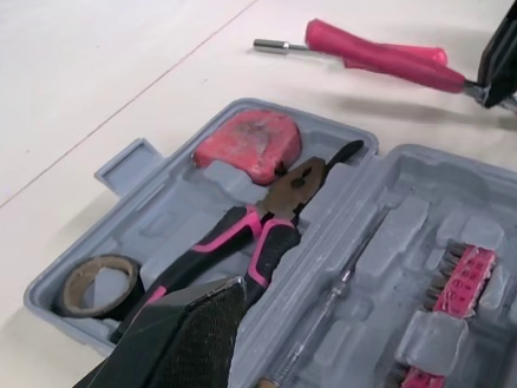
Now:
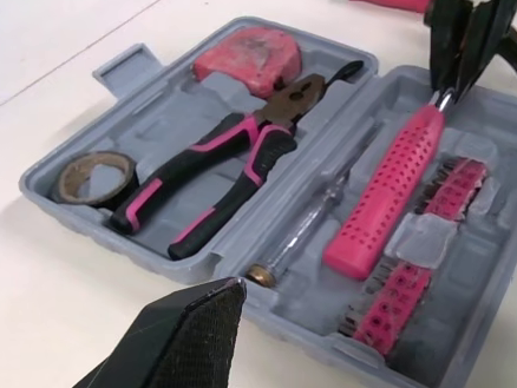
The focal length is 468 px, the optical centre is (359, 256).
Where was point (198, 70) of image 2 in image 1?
[199, 158]
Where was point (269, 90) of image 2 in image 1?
[270, 176]
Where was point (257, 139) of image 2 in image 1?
[261, 236]
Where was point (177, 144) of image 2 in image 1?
[180, 244]
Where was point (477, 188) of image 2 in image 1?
[486, 279]
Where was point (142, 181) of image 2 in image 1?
[147, 287]
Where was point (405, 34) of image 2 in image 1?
[404, 107]
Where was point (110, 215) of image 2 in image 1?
[116, 327]
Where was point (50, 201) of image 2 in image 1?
[54, 314]
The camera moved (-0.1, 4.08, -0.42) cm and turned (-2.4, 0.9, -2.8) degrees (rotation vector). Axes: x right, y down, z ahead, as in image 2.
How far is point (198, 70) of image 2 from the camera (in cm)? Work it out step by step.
Match in image 1: (199, 158)
Lens distortion: small
Without the rotation = (199, 158) rotated by (2.4, -0.9, 2.8) degrees = (195, 129)
Parallax in y = 129 - 70 = 59 px
Pixels from centre = 129 - 256 = -127 px
Depth = (focal length * move down - pixels from centre * move ahead) / parallax = (468 * 4.08 - (-127) * (-0.42)) / 59 = (1909.44 - 53.34) / 59 = 1856.1 / 59 = 31.5 cm
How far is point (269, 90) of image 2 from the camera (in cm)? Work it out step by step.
Match in image 1: (270, 176)
Lens distortion: small
Without the rotation = (270, 176) rotated by (2.4, -0.9, 2.8) degrees = (266, 151)
Parallax in y = 151 - 90 = 61 px
Pixels from centre = 151 - 256 = -105 px
Depth = (focal length * move down - pixels from centre * move ahead) / parallax = (468 * 4.08 - (-105) * (-0.42)) / 61 = (1909.44 - 44.1) / 61 = 1865.34 / 61 = 30.6 cm
